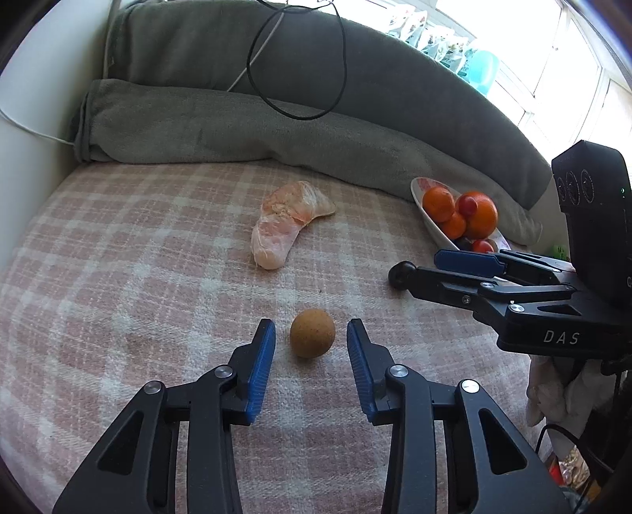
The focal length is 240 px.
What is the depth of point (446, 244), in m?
0.21
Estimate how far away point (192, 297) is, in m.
0.13
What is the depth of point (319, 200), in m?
0.21
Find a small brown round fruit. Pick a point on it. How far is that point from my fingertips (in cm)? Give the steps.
Where the fingertips would meet: at (311, 326), depth ≈ 13.1 cm
Small brown round fruit: at (312, 333), depth ≈ 12.2 cm
Forward = object depth − fingertip depth = 12.2 − 13.1 = -0.9 cm
Right of the fingertips ≈ 0.1 cm
Down from the fingertips ≈ 0.1 cm
Straight-line distance = √(forward² + right² + down²) = √((-0.9)² + 0.1² + 0.1²) = 0.9 cm
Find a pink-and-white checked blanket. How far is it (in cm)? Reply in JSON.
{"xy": [138, 276], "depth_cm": 12.6}
